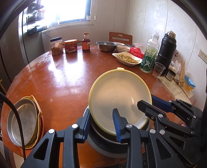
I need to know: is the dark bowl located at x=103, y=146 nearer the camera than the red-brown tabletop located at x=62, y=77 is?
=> yes
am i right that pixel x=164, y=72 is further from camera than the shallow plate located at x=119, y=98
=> yes
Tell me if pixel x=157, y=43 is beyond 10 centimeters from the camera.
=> yes
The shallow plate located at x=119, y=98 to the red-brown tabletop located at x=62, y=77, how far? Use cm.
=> I'd say 25.9 centimeters.
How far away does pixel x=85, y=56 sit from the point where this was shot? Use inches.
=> Roughly 18.4 inches.
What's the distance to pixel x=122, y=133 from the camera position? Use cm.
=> 7.0 centimeters from the camera.
